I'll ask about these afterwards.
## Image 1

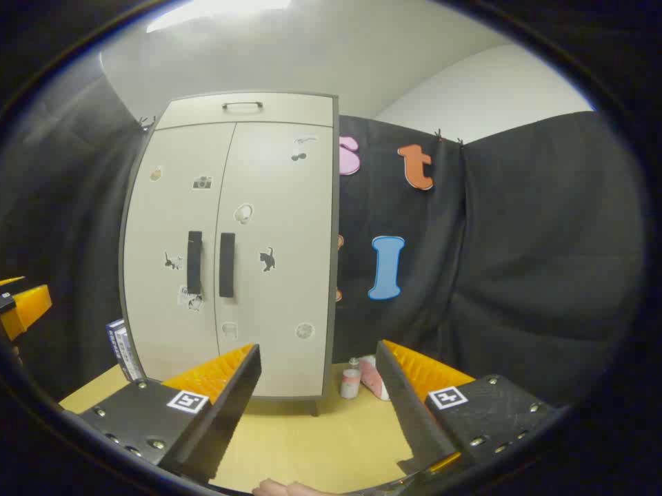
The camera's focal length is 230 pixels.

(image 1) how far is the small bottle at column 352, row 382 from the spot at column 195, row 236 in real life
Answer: 0.71 metres
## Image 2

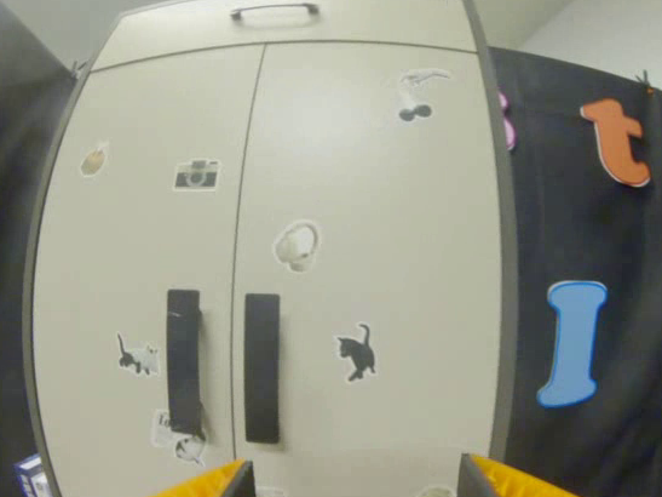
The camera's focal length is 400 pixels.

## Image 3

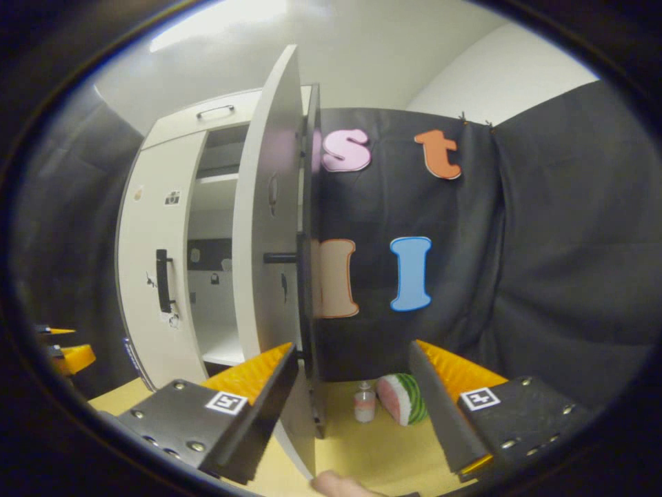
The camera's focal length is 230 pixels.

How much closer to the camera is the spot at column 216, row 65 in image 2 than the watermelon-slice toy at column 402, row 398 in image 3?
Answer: 0.08 metres
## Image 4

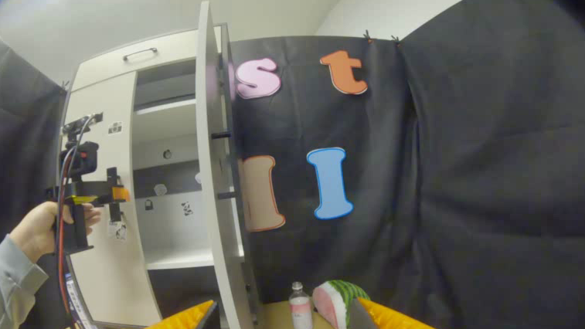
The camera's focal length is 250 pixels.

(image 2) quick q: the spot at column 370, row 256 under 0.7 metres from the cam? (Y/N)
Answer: Y
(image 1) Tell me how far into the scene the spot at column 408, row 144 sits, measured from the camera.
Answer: 0.99 metres
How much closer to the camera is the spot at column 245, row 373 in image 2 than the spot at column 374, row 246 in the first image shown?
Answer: 0.63 metres
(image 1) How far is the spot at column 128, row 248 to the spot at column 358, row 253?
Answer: 0.83 metres
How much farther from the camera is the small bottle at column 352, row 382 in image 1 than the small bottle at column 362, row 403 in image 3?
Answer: 0.13 metres
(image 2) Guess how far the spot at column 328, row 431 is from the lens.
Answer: 0.34 metres
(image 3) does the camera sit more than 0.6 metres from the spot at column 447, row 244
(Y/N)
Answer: Y
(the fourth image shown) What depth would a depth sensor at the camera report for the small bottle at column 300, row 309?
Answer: 0.64 metres
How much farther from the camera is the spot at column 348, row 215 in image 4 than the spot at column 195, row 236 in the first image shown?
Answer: 0.59 metres
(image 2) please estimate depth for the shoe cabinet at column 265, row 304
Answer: 0.32 metres
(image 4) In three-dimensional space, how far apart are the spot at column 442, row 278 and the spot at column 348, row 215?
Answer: 0.57 metres
